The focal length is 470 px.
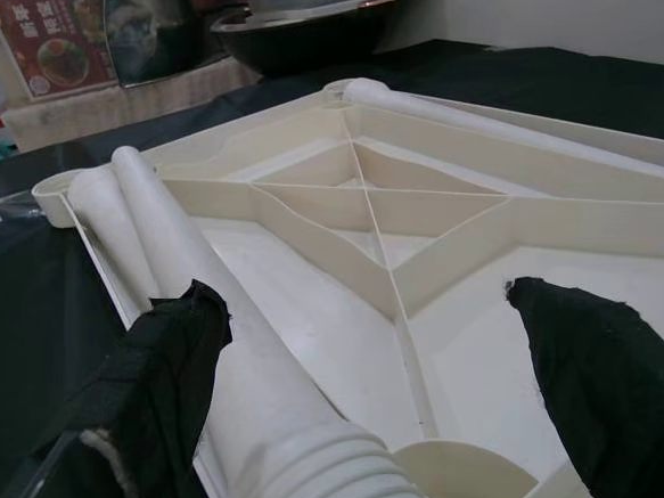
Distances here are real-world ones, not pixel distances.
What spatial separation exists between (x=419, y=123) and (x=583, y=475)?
14.23 inches

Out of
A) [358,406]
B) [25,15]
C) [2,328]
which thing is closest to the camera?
[358,406]

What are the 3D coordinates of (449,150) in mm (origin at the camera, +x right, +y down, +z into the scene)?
(96, -80, 380)

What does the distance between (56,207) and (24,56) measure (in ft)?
2.400

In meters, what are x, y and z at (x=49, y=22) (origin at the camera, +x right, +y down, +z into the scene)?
(-0.556, -0.447, 0.929)

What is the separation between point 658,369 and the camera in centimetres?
6.3

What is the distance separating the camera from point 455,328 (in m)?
0.221

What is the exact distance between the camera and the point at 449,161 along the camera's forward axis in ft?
1.252

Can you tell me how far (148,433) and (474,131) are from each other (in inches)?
13.49

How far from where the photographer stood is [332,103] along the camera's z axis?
1.672ft

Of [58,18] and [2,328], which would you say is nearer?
[2,328]

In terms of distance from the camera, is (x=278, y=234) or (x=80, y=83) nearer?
(x=278, y=234)

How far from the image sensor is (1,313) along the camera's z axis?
0.313 meters

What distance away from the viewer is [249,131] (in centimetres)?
48.0

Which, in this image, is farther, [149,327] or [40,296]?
[40,296]

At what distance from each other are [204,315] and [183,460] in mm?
27

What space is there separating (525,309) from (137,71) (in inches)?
42.42

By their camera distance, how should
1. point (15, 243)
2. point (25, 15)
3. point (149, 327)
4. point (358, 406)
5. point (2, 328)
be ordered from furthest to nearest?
1. point (25, 15)
2. point (15, 243)
3. point (2, 328)
4. point (358, 406)
5. point (149, 327)

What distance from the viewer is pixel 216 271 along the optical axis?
21.9 cm

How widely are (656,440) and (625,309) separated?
22 millimetres

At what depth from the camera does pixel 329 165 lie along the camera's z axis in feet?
1.274

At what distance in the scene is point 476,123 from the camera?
0.365 meters

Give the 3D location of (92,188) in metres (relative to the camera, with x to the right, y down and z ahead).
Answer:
(-0.184, -0.046, 0.361)
